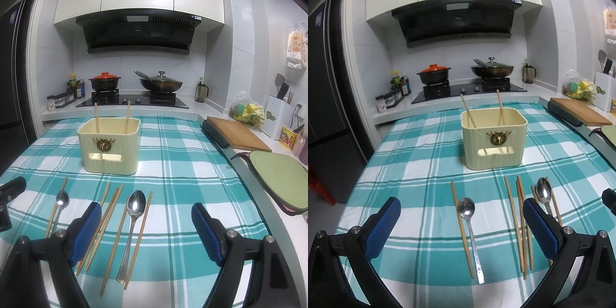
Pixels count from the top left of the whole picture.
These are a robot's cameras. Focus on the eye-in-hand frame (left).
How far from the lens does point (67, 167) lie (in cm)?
40.2

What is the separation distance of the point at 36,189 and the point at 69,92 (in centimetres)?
94.8

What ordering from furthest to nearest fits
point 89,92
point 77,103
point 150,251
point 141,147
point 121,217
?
point 89,92 → point 77,103 → point 141,147 → point 121,217 → point 150,251

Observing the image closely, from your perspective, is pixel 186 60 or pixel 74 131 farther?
pixel 186 60

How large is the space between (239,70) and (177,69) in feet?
1.970

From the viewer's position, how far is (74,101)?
40.74 inches

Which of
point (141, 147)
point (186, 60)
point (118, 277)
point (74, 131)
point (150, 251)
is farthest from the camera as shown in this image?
point (186, 60)

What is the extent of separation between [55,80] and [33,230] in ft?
3.633

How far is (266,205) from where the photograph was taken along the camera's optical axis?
26.6 centimetres

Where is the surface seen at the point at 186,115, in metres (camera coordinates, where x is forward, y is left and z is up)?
(0.825, -0.191, 0.229)

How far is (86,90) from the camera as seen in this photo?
3.989 feet

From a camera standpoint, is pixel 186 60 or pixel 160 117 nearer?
pixel 160 117

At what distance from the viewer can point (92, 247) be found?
210 mm

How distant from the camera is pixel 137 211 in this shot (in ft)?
0.936

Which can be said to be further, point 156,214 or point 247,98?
point 247,98

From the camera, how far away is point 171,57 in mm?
1111

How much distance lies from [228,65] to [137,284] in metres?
1.155

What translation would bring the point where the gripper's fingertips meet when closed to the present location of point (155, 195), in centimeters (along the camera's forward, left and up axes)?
(21.8, -1.2, -5.6)

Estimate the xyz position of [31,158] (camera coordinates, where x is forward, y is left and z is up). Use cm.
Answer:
(41.8, 47.7, -0.8)

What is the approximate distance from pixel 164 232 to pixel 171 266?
0.247 feet

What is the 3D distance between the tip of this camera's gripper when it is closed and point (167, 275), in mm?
168

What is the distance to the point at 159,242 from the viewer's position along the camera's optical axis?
0.237 metres

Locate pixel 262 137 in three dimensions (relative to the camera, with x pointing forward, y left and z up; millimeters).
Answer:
(633, -591, 98)

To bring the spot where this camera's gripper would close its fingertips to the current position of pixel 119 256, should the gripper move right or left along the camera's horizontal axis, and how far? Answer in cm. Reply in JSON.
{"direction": "left", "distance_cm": 5.2}

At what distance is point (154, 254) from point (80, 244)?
199 mm

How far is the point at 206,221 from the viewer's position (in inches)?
3.53

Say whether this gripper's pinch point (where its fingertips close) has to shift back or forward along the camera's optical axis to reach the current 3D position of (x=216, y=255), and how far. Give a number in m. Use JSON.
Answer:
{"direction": "back", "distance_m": 0.063}
